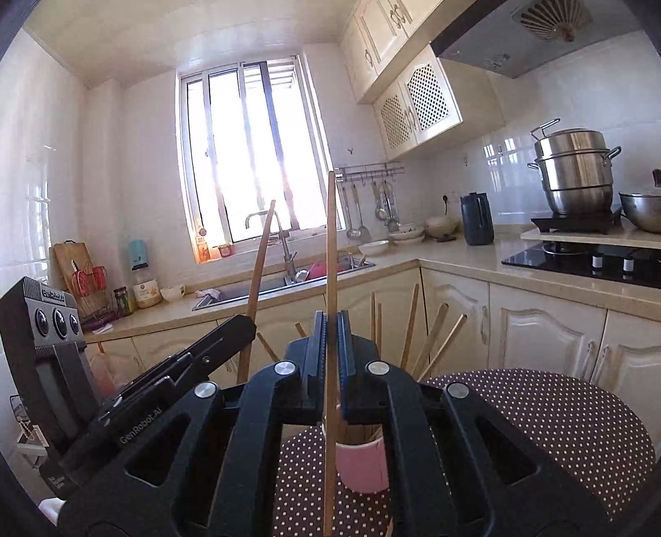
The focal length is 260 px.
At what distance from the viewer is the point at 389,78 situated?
44.60 inches

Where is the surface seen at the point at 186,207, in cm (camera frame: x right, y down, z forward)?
(-85.5, -35.2, 132.1)

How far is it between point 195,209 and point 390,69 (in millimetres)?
1391

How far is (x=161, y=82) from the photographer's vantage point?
44.40 inches

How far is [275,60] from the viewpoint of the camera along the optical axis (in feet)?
4.57

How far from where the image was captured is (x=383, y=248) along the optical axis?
1346mm

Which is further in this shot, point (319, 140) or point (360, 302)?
point (319, 140)

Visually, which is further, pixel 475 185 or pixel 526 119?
pixel 475 185

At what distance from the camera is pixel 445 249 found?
108.3 centimetres

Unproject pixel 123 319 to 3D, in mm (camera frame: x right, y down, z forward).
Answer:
(-1047, 271, 968)

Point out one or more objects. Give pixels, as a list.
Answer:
- round brown polka-dot table [559, 413]
- window [246, 155]

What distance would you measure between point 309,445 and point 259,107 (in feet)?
5.96

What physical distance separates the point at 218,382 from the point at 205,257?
2.574 ft

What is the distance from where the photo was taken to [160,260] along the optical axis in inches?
50.46

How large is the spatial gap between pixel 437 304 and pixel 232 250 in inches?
45.17

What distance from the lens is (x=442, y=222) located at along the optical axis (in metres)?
1.45

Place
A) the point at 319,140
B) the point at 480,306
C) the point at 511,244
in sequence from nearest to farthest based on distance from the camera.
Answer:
the point at 480,306 → the point at 511,244 → the point at 319,140

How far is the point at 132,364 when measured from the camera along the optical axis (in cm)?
80.3
